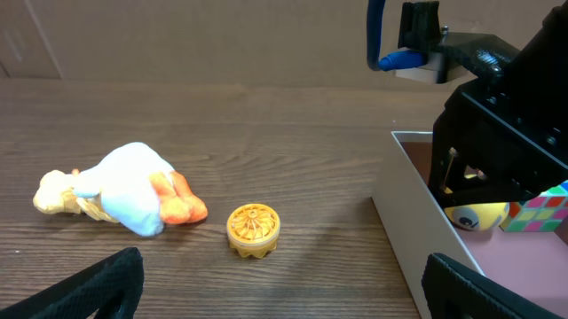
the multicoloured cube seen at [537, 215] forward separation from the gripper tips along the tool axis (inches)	6.6
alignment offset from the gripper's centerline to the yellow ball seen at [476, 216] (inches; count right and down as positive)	7.3, 3.9
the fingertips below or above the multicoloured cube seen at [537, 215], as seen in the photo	below
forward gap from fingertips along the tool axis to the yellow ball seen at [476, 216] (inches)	6.1
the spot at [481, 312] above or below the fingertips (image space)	below
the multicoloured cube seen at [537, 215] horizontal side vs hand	right
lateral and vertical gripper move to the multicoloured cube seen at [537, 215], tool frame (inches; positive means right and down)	10.2, 4.2
